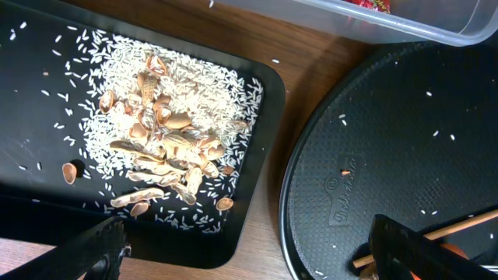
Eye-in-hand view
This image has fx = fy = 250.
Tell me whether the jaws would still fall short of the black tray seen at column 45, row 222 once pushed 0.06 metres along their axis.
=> yes
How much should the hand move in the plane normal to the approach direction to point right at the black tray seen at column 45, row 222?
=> left 18.1 centimetres, down 9.1 centimetres
